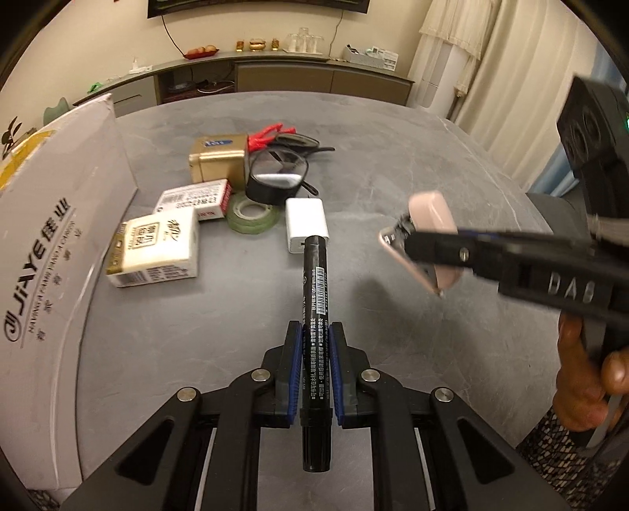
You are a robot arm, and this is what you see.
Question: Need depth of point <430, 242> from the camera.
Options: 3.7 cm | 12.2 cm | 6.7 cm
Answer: 12.2 cm

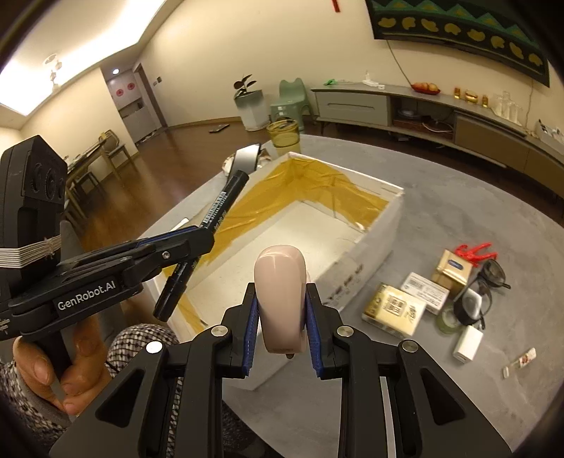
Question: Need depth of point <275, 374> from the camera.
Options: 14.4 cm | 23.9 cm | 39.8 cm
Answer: 23.9 cm

